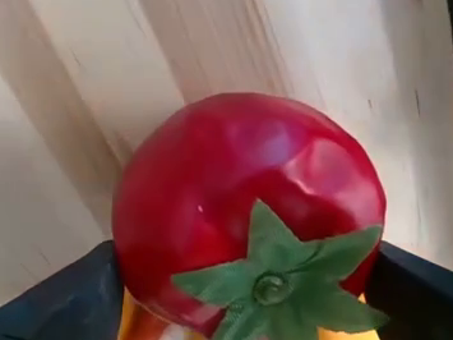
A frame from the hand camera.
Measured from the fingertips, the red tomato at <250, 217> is 3.1 cm away.
